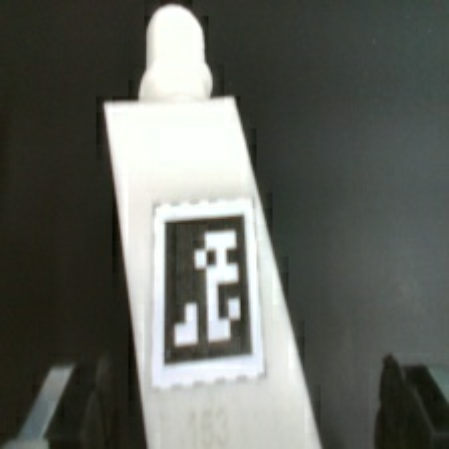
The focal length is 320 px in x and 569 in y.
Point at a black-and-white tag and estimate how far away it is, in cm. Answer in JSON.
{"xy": [211, 291], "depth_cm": 7.5}
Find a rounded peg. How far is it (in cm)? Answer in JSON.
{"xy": [177, 51], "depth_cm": 10.3}
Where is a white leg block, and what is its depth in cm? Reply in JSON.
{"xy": [211, 221], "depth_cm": 8.0}
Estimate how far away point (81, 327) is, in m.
0.107
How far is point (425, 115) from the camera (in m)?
0.138
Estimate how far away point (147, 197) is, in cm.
8.1
